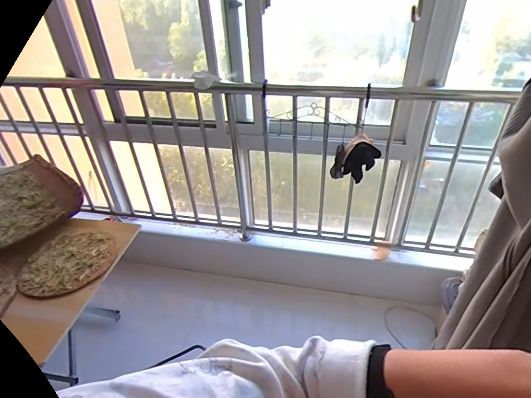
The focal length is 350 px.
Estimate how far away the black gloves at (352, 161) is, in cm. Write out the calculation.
Edge pixels: (367, 136), (332, 178)
Physical size ≈ 22.6 cm
Apparent size = sqrt((367 - 332)^2 + (178 - 136)^2) = 55 px
Depth = focal length * physical size / apparent size = 350 * 22.6 / 55 = 143.8 cm
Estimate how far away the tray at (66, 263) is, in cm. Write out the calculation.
Edge pixels: (18, 289), (114, 237)
Physical size ≈ 42.7 cm
Apparent size = sqrt((114 - 18)^2 + (289 - 237)^2) = 109 px
Depth = focal length * physical size / apparent size = 350 * 42.7 / 109 = 137.1 cm
